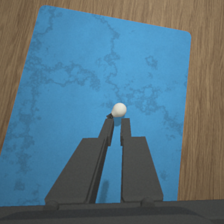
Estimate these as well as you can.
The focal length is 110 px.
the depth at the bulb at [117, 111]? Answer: 221 mm
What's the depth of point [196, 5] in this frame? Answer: 214 mm
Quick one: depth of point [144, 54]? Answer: 236 mm
